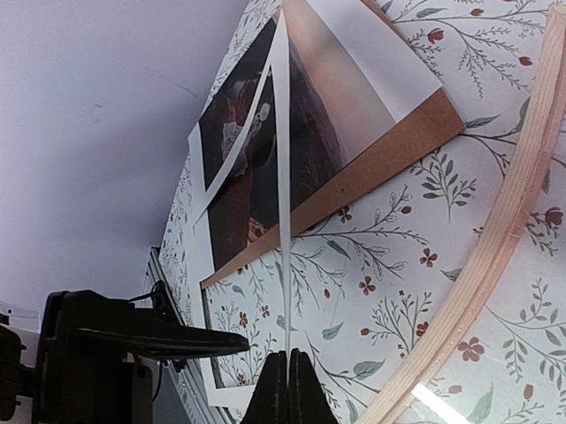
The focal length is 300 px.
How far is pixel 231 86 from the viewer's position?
463 mm

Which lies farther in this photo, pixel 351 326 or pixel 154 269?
pixel 154 269

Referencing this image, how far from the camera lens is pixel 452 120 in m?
0.180

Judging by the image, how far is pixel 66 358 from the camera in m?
0.096

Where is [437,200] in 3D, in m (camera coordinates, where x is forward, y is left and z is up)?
(0.185, -0.103, 0.007)

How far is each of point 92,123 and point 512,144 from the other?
2.094 feet

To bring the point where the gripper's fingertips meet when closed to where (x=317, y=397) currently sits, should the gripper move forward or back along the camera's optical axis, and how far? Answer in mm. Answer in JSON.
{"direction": "back", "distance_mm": 28}

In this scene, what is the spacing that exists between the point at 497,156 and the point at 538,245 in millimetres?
60

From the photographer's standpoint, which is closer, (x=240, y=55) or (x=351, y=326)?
(x=351, y=326)

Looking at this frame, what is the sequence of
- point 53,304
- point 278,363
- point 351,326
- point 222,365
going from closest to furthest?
point 278,363 → point 53,304 → point 351,326 → point 222,365

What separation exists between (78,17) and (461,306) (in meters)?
0.682

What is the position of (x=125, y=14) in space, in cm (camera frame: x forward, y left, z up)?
(43.5, 30.4, 37.4)

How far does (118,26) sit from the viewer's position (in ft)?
1.444

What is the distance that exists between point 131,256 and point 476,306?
709 mm

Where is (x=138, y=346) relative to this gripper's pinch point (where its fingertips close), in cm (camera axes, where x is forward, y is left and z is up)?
(3.3, 7.3, -1.5)

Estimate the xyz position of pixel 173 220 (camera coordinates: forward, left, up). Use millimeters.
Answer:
(577, 222, -20)

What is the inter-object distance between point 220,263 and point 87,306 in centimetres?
28.4

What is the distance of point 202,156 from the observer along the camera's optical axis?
50.8cm

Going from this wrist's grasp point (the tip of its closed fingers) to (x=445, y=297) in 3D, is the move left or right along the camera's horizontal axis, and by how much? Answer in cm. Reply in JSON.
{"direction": "right", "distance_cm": 10.2}

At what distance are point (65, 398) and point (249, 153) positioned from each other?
0.333 metres

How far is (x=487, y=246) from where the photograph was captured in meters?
0.139

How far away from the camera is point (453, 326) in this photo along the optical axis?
0.494 feet

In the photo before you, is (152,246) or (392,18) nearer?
(392,18)

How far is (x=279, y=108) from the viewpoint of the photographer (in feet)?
1.126

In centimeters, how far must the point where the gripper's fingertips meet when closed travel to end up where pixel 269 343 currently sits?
22.1

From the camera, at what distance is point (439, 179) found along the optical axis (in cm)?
18.6

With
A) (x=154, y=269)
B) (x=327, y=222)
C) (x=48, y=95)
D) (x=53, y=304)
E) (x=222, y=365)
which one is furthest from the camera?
(x=154, y=269)
